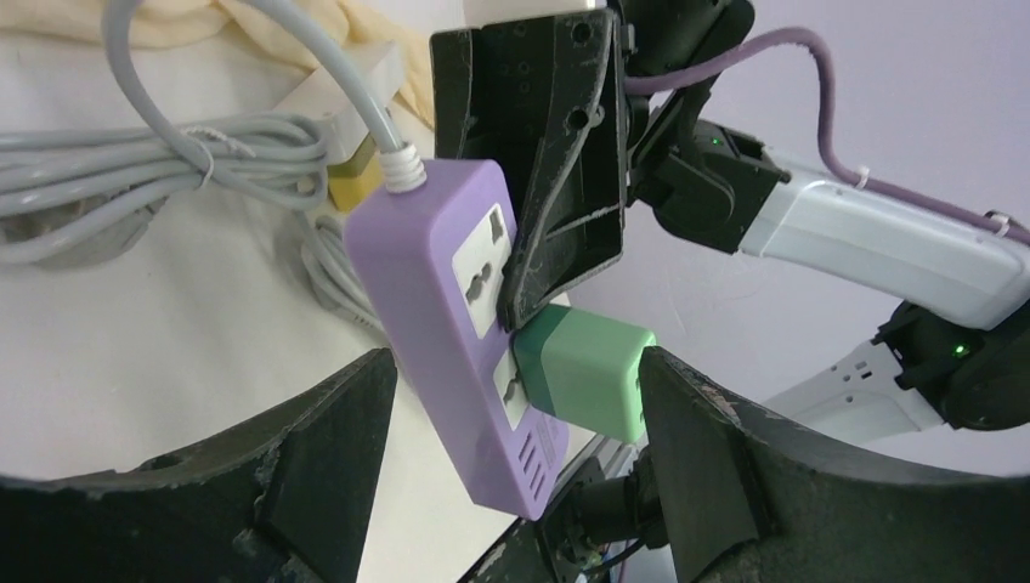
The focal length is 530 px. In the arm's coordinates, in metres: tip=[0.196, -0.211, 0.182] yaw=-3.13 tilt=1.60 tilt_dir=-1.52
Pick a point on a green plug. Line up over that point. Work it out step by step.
Green plug: pixel (577, 346)
Spot straight below the gripper: (152, 487)
Error right in the image ≈ 0.029 m
Error up in the image ≈ 0.021 m
Image right, in the arm's axes = (cos(yaw), sin(yaw)) = (cos(-3.13), sin(-3.13)) = (-1.000, -0.012)
Image up, in the arm's axes = (-sin(yaw), cos(yaw)) = (0.012, -1.000)
Move = error right × image right + error up × image up = 0.029 × (-1.000, -0.012) + 0.021 × (0.012, -1.000) = (-0.029, -0.021) m
Goal = tip + move = (0.196, -0.211) + (-0.029, -0.021) = (0.167, -0.232) m
Distance to move = √((-0.029)² + (-0.021)²) = 0.036 m
Lined up before the move (within 0.02 m)? 0.036 ≥ 0.02, so no
